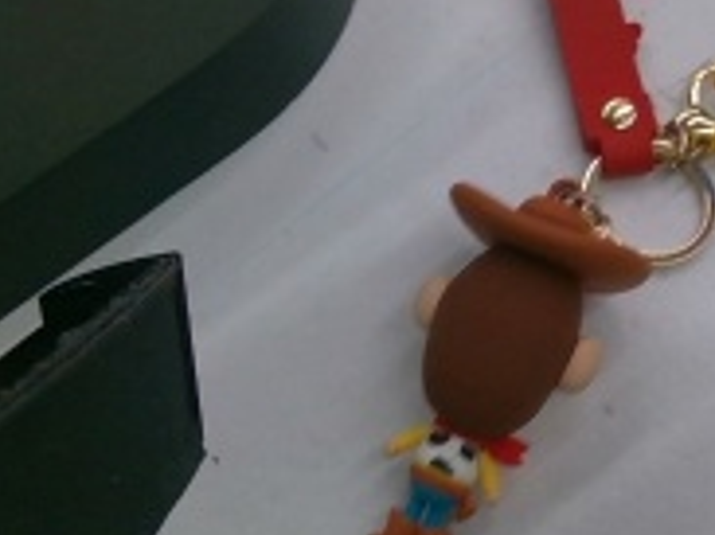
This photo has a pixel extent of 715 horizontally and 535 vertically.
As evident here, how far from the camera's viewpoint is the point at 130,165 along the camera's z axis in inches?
7.24

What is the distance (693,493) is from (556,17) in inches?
4.40

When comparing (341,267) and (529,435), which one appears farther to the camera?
(341,267)

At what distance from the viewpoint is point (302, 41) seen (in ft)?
0.640

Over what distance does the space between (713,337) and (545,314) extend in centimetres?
4.5

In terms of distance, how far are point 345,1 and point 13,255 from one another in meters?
0.093

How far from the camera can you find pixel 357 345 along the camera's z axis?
0.179m

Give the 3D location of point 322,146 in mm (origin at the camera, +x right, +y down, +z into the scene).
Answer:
(-7, -28, 199)

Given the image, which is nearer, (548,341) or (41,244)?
(548,341)

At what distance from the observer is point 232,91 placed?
0.187 meters

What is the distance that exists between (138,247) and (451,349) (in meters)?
0.080

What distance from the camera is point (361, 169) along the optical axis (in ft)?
0.641

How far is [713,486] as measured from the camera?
0.511ft

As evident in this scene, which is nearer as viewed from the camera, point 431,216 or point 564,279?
point 564,279

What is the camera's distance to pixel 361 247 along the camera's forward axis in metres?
0.187

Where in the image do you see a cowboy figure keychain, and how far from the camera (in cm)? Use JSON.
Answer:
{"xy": [502, 365], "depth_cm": 14.9}

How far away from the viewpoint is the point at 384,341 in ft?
0.584

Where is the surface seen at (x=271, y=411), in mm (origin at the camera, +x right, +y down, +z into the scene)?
(-16, 29, 176)
